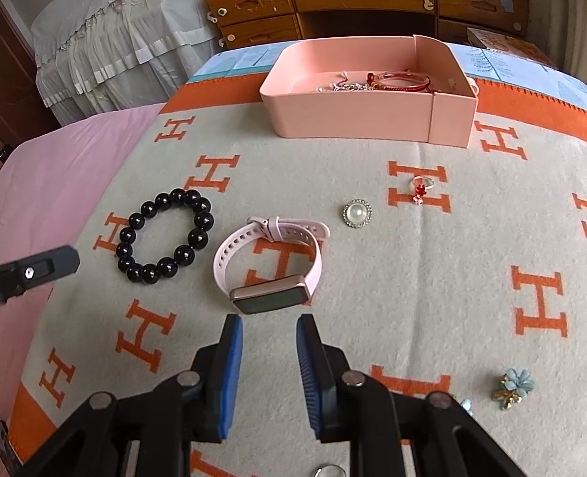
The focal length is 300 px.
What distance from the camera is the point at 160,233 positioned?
22.5 cm

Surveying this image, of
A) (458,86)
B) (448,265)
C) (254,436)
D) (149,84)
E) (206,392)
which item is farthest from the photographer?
(149,84)

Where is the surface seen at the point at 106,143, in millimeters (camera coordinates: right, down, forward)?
(-481, -255, 622)

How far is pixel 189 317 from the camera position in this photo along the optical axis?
17.9 cm

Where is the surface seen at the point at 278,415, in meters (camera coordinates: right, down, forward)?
(-0.006, 0.095, 0.137)

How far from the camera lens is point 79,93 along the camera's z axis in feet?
3.965

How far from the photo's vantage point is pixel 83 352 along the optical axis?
17.9 centimetres

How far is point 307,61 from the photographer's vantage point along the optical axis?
0.292m

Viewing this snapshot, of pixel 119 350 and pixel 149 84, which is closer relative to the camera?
pixel 119 350

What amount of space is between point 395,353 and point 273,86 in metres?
0.237

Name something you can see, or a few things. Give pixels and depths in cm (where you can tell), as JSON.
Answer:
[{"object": "pink box", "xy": [368, 109], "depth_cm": 20.5}, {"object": "pearl brooch", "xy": [357, 212], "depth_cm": 19.0}, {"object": "red-stone ring", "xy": [422, 186]}, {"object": "pink smartwatch", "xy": [270, 263], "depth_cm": 18.8}, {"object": "blue flower brooch", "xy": [514, 387]}, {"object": "black bead bracelet", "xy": [165, 241]}]

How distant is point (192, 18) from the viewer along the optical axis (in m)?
0.918

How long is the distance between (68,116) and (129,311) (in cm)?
218.9

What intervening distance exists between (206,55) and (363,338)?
132.7 cm

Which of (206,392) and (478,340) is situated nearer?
(206,392)

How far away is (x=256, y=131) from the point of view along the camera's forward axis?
26.9 centimetres

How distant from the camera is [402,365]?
0.452 ft

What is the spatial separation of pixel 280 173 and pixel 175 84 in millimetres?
1248
